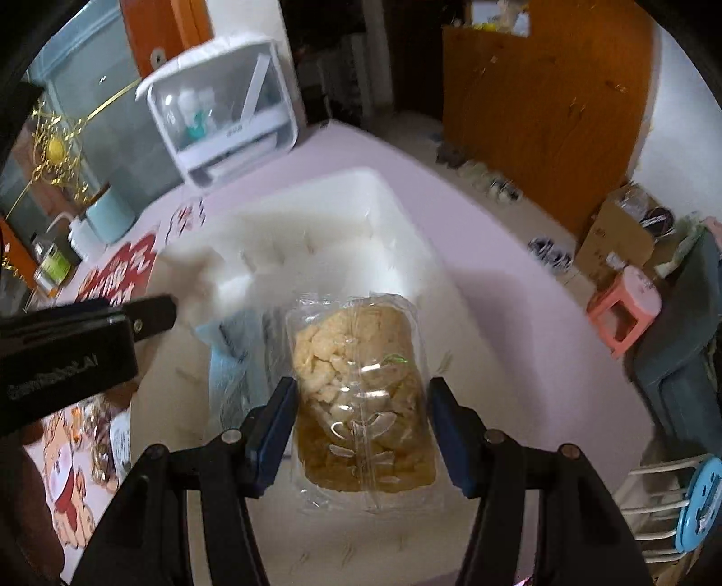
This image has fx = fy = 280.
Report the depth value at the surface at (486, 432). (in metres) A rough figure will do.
Depth: 0.07 m.

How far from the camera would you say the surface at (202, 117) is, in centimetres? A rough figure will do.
It's roughly 36 cm from the lens.

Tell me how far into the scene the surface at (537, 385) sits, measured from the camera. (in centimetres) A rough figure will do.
The depth is 20 cm.

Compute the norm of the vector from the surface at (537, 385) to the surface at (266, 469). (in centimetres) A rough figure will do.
Roughly 23 cm.

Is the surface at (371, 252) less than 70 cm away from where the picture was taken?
yes

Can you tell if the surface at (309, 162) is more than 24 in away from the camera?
no

